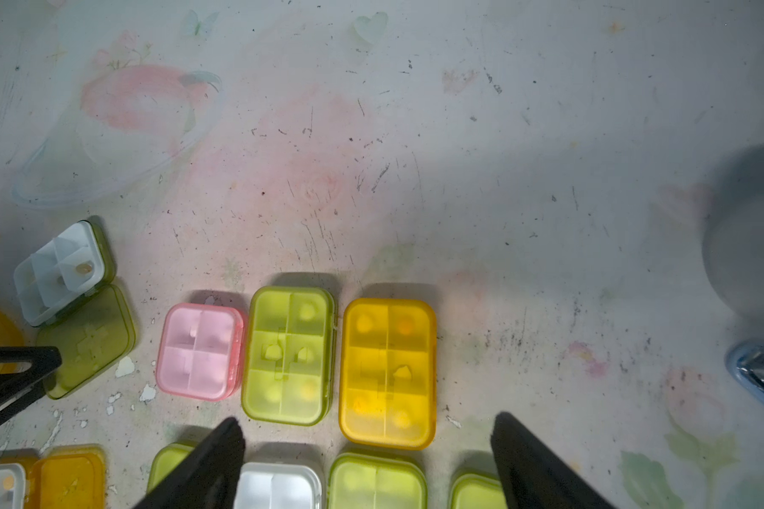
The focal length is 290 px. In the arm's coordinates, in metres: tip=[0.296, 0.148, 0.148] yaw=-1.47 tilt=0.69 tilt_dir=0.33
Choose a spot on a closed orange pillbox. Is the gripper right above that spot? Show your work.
Closed orange pillbox: at (388, 373)
Where the gripper would land: (391, 372)
Error right in the picture: about -0.002 m
Error up in the picture: about 0.000 m
Picture right, in the arm's axes = (cos(yaw), sin(yaw)) = (cos(-1.47), sin(-1.47)) = (0.101, -0.995)
Picture up, in the arm's axes = (-sin(yaw), cos(yaw)) = (0.995, 0.101)
Move = error right * picture right + error up * picture up = -0.002 * (0.101, -0.995) + 0.000 * (0.995, 0.101) = (0.000, 0.002) m
Target = tip + move = (0.296, 0.148) + (0.000, 0.002) = (0.296, 0.150) m
Length of the move = sqrt(0.000^2 + 0.002^2) = 0.002 m
Lined up (within 0.02 m)? 0.002 < 0.02, so yes
